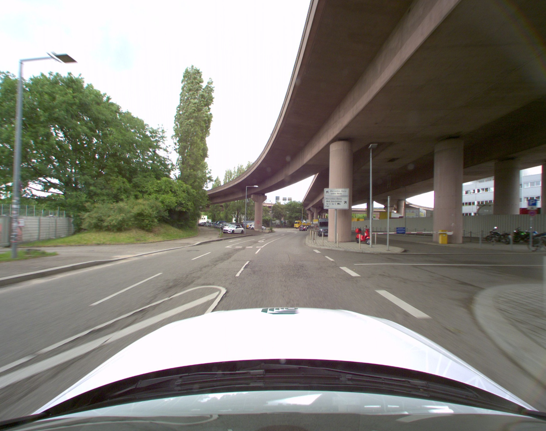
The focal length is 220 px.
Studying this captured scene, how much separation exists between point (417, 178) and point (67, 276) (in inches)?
1908

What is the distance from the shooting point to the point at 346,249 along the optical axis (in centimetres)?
1362

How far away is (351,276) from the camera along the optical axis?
6.58 metres

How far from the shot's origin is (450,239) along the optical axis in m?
18.2

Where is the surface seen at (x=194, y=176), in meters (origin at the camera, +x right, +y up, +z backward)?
(-11.35, 5.47, -32.78)

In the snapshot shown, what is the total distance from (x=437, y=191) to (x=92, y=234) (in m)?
28.9

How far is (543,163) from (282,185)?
1382 inches

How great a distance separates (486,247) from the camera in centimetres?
1541

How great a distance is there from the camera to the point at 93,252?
12.5 m

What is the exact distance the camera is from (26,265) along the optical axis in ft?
26.4

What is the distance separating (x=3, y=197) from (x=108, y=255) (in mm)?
21441

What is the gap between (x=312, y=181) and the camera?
58.8 m

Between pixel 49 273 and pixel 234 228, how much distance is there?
31.0 metres

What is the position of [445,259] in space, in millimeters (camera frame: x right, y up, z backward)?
(8176, -2086, -10478)

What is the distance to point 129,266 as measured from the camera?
8.84 m

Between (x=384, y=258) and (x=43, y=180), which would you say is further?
(x=43, y=180)

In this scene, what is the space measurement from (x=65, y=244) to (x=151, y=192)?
11.2m

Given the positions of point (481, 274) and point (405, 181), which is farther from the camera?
point (405, 181)

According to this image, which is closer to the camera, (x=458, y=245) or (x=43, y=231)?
(x=458, y=245)

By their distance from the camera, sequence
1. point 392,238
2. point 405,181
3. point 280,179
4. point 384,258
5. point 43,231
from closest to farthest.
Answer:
point 384,258
point 43,231
point 392,238
point 280,179
point 405,181

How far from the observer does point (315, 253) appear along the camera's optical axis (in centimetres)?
1265

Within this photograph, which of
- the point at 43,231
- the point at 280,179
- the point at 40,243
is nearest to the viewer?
the point at 40,243

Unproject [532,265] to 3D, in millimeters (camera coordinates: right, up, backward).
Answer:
(10932, -2093, -9222)
